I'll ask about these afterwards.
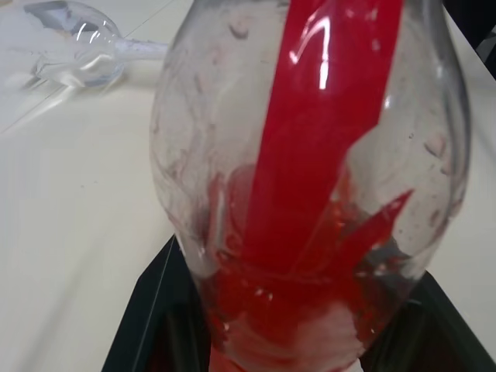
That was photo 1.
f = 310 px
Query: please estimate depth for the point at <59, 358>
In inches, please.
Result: 5.0
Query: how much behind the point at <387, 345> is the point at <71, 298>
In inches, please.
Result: 3.0
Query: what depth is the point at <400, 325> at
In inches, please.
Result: 2.6
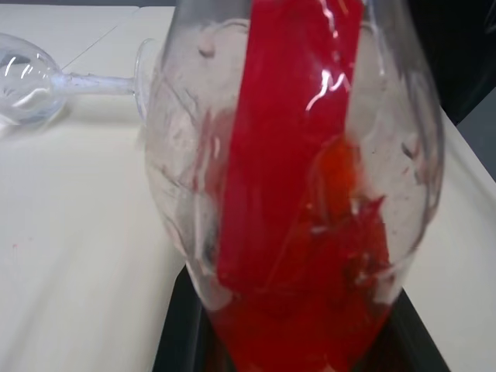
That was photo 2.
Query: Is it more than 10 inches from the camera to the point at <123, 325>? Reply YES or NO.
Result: NO
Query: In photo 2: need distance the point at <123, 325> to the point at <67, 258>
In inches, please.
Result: 2.1
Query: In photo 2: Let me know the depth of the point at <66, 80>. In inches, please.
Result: 8.5
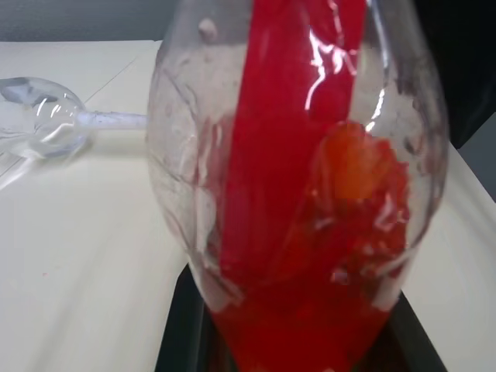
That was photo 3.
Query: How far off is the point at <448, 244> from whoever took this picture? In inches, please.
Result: 7.3
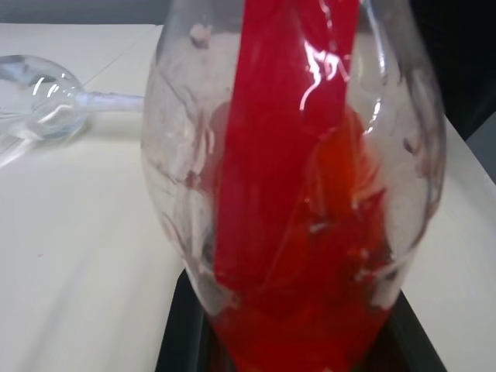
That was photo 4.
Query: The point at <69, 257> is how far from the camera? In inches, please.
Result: 7.0
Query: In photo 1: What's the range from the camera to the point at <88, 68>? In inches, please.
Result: 9.8
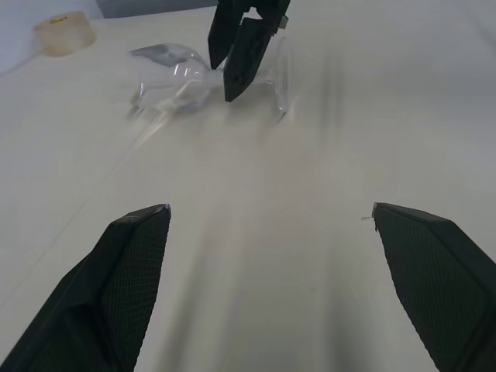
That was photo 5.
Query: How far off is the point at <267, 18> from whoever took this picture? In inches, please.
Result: 9.7
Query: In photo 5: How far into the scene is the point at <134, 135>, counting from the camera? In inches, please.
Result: 12.7
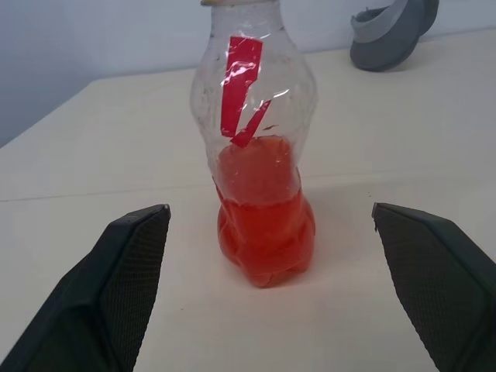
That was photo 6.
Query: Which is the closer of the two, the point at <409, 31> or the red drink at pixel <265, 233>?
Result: red drink at pixel <265, 233>
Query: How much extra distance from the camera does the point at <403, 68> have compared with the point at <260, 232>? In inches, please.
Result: 10.4
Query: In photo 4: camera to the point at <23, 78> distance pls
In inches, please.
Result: 8.9
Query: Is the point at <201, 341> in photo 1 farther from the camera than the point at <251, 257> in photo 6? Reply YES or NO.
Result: NO
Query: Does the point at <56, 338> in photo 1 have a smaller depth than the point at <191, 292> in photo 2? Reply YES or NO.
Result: NO
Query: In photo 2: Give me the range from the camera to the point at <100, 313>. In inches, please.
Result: 5.7
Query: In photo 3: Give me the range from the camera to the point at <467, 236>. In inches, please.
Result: 7.5
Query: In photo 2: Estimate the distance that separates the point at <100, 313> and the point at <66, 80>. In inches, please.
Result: 6.5
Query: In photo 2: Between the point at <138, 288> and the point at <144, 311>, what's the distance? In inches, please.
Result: 0.5
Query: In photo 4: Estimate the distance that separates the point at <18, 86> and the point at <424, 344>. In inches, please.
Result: 11.2
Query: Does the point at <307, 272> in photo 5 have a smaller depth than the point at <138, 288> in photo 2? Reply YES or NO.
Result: NO
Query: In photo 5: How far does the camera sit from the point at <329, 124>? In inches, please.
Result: 10.9
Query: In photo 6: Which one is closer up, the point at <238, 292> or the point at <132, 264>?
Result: point at <132, 264>
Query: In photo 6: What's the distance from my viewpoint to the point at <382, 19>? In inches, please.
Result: 14.9
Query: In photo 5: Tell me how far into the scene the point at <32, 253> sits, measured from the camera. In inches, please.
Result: 9.1
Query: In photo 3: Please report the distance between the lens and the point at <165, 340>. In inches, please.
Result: 2.4
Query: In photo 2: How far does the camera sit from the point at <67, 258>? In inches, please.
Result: 6.6
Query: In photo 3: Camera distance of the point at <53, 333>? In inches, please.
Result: 6.2
